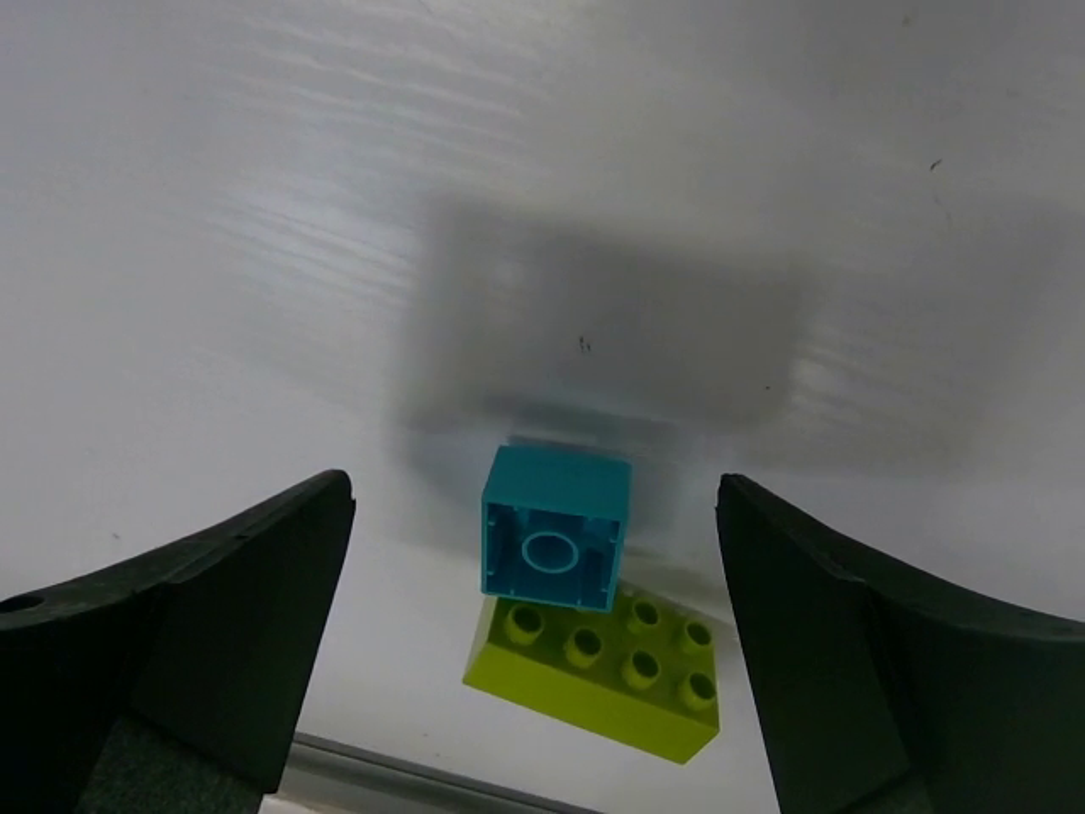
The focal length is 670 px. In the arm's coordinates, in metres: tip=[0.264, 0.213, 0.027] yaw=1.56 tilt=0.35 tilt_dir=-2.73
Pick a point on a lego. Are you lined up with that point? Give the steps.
Lego: at (628, 674)
Spot straight below the gripper: (531, 487)
Offset right in the image ~ 0.026 m
Offset up in the image ~ -0.048 m
Image right, in the arm's axes = (cos(yaw), sin(yaw)) = (cos(1.56), sin(1.56)) = (0.011, 1.000)
Image up, in the arm's axes = (-sin(yaw), cos(yaw)) = (-1.000, 0.011)
Move = offset right * image right + offset up * image up = 0.026 * (0.011, 1.000) + (-0.048) * (-1.000, 0.011) = (0.048, 0.025) m
New position = tip + move = (0.264, 0.213) + (0.048, 0.025) = (0.312, 0.238) m
Length of the move = sqrt(0.048**2 + 0.025**2) = 0.054 m
Lined up (within 0.02 m)? 0.054 >= 0.02, so no
